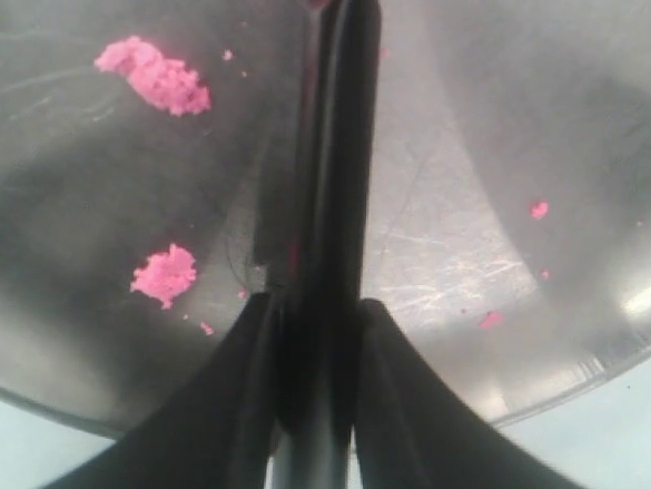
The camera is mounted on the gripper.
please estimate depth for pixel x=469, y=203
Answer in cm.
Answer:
13.5cm
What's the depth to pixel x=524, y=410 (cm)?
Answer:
15.4cm
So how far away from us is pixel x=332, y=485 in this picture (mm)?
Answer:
120mm
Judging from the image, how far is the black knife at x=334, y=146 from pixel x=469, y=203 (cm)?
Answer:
4.5cm
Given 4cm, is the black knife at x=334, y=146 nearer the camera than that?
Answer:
No
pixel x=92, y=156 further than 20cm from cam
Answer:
No
